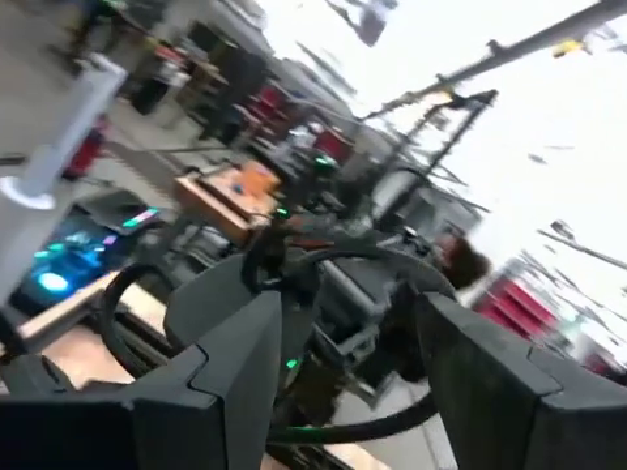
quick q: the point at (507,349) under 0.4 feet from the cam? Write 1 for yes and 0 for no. 1
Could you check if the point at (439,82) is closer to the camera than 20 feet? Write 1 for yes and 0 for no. 1
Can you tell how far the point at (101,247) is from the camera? About 5.5 feet.
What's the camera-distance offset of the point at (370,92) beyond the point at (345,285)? About 15.4 feet.
